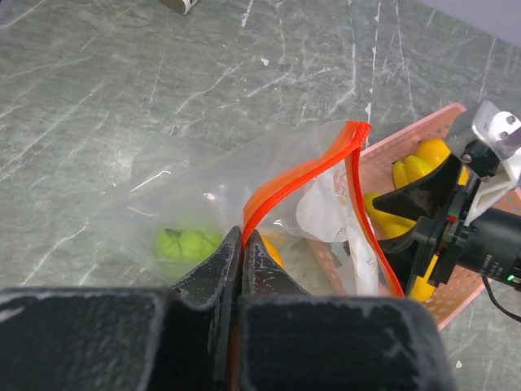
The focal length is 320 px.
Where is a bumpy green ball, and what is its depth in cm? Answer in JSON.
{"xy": [183, 246], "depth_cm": 35.4}
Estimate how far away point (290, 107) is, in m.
0.460
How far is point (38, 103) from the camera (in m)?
0.364
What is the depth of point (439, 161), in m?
0.444
